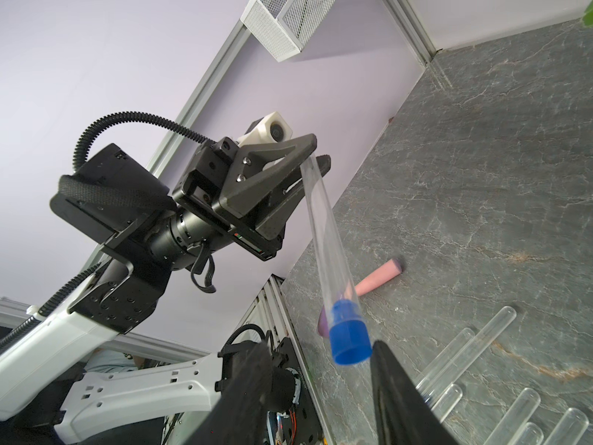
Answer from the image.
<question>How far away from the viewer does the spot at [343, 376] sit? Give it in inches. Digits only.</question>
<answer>15.8</answer>
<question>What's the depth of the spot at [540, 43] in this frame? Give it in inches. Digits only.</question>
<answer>14.5</answer>
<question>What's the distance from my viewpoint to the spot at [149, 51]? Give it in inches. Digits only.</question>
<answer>19.3</answer>
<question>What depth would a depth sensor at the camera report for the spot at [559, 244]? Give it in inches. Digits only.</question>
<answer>9.8</answer>
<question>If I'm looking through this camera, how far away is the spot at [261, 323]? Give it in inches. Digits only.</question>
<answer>26.2</answer>
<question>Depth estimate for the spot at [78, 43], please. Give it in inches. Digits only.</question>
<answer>18.3</answer>
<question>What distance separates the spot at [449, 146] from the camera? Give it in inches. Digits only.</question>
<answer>16.9</answer>
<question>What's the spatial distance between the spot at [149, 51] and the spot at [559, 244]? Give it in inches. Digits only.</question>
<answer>27.4</answer>
